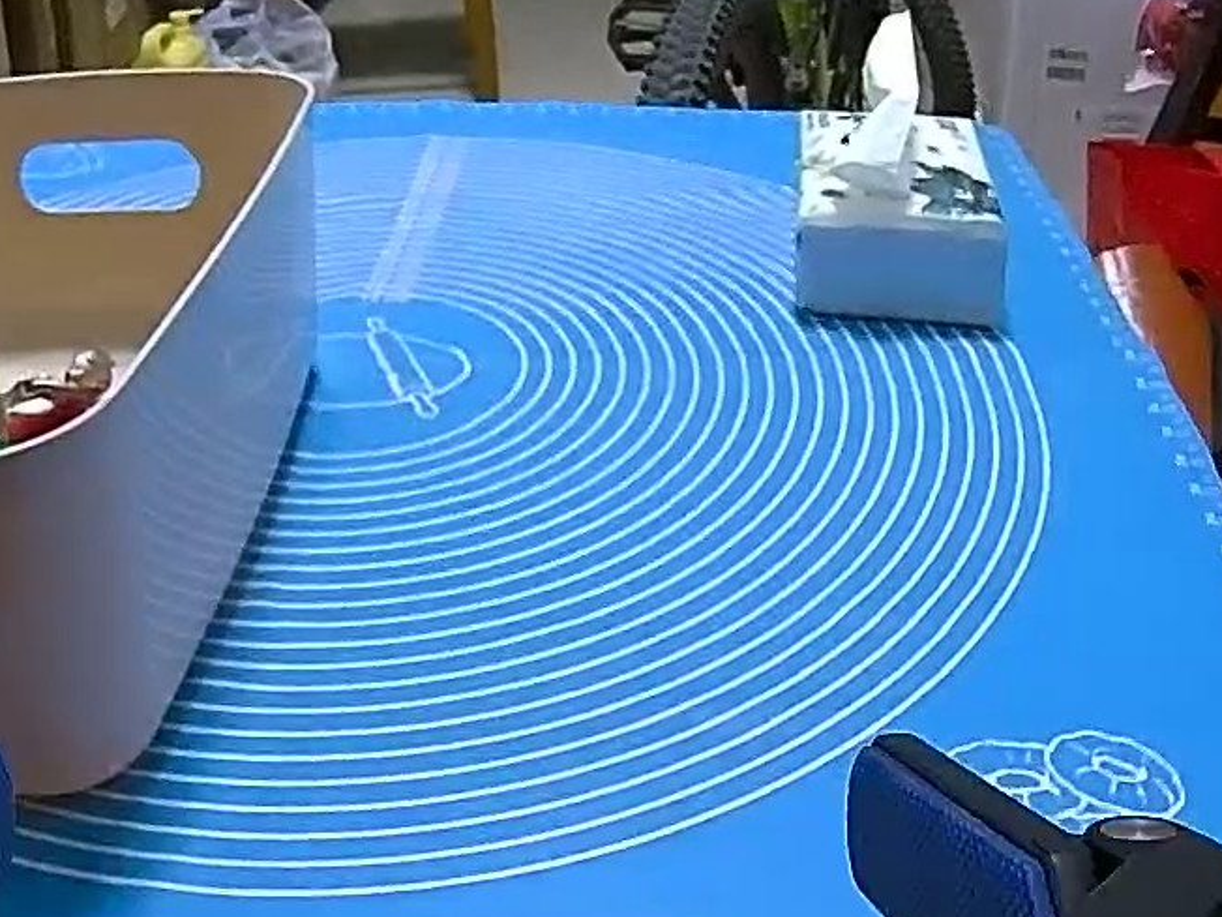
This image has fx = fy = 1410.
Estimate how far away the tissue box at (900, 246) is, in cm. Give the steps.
Real span ≈ 7.1 cm
Opposite edges: (898, 318), (904, 152)
Span in pixels = √((904 − 898)² + (318 − 152)²) = 166 px
Depth = focal length × real span ÷ span in pixels = 1410 × 7.1 ÷ 166 = 60.3 cm
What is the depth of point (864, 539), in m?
0.454
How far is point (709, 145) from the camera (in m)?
0.784
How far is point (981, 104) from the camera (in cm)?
169.5
